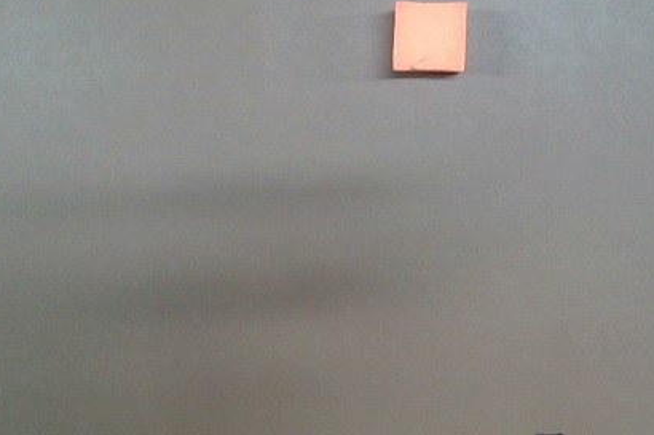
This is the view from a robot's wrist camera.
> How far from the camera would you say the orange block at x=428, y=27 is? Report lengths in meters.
Roughly 0.569m from the viewpoint.
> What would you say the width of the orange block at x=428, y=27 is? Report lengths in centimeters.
roughly 6.5cm
